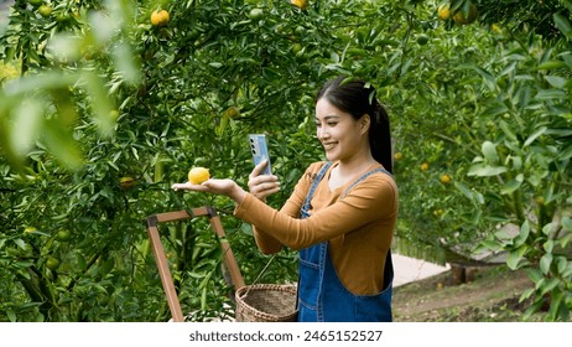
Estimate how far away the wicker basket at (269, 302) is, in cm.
497.1
